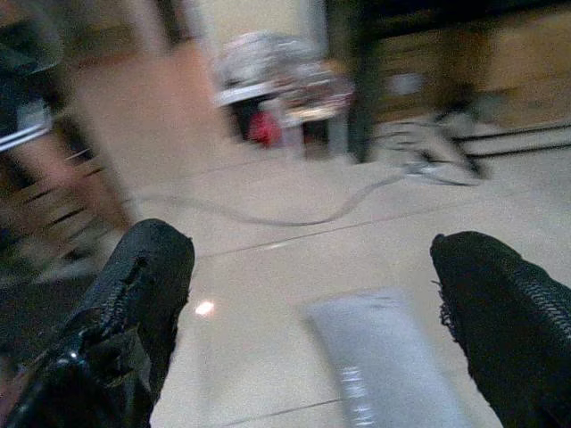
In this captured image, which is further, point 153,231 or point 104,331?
point 153,231

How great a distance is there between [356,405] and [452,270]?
0.88 meters

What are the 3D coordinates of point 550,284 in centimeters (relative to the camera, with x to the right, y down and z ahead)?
(5.1, 1.4, 6.9)

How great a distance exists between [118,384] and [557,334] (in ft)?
0.24

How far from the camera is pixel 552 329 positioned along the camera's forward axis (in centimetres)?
6.1

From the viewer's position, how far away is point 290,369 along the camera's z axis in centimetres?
92.6

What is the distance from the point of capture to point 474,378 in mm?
85

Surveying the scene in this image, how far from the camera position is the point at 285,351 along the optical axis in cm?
96.0

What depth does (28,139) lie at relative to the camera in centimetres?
90.7

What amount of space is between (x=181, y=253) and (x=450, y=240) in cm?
7.1

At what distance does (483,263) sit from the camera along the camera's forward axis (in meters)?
0.08

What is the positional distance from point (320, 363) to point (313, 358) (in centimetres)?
2.3

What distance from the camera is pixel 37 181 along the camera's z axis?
3.335 feet

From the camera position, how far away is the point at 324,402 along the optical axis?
0.86m

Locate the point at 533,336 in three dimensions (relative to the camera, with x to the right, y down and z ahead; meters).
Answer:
(0.044, 0.022, 0.064)

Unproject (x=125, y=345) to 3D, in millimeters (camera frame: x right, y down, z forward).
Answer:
(-27, 23, 62)

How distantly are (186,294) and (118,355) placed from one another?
2.9 centimetres

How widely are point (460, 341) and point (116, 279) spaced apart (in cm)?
8.2

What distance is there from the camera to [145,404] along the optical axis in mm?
66
